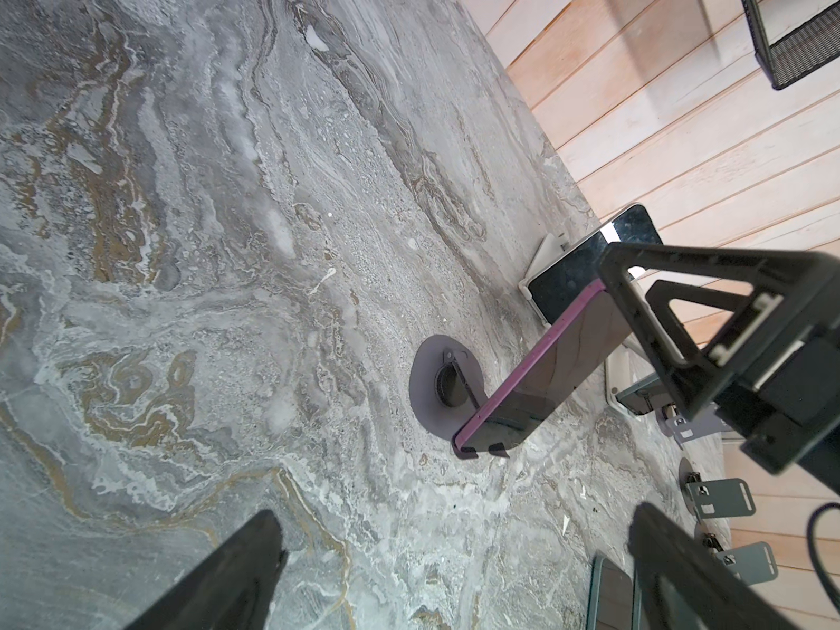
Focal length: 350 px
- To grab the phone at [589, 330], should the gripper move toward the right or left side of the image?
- Right
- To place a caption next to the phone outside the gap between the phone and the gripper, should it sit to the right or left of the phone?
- Right
